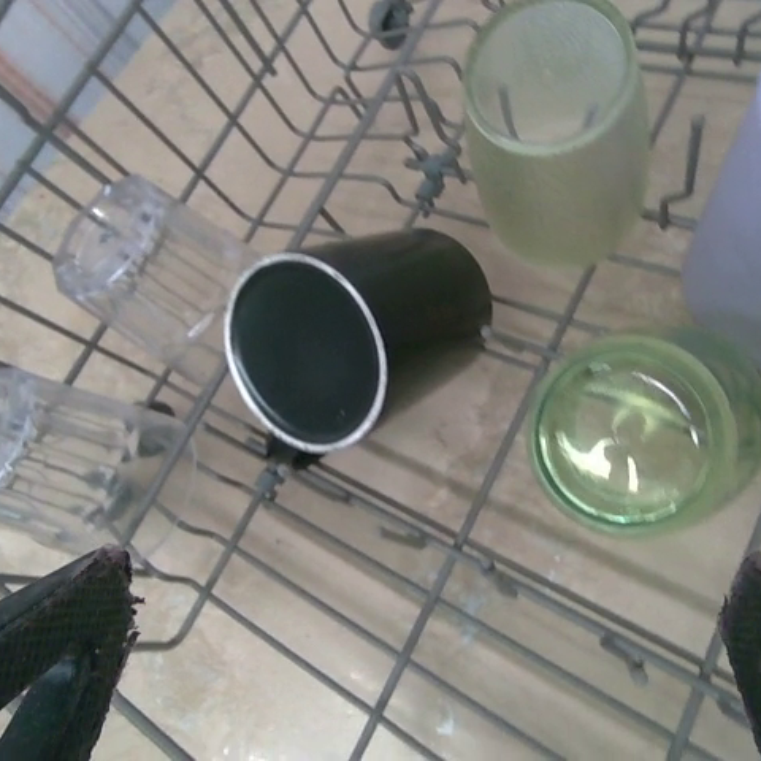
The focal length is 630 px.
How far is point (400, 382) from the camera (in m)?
0.243
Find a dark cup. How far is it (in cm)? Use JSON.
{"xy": [328, 324], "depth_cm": 24.7}
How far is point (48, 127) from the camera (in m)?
0.288
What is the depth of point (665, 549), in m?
0.283
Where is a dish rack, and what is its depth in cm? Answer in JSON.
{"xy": [492, 627], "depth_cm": 29.6}
